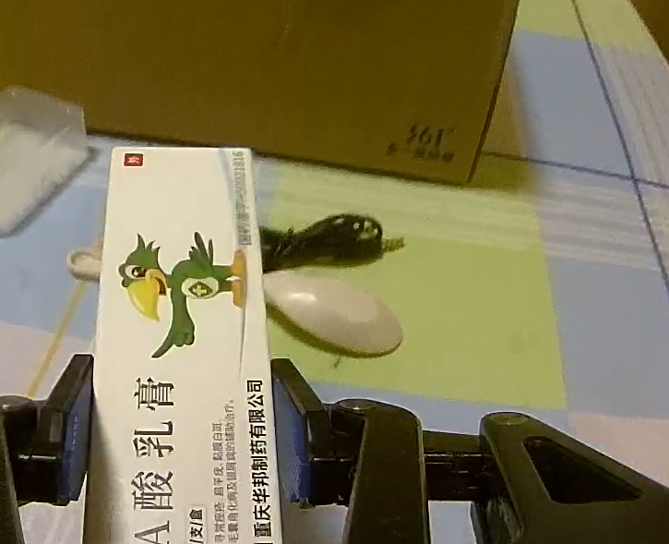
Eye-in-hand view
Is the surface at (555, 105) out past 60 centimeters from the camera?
Nope.

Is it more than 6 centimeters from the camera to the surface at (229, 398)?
Yep.

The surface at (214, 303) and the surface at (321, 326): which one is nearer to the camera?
The surface at (214, 303).

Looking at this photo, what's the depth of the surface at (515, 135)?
41.9 centimeters.

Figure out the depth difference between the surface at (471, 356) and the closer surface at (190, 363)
17.1 centimeters.

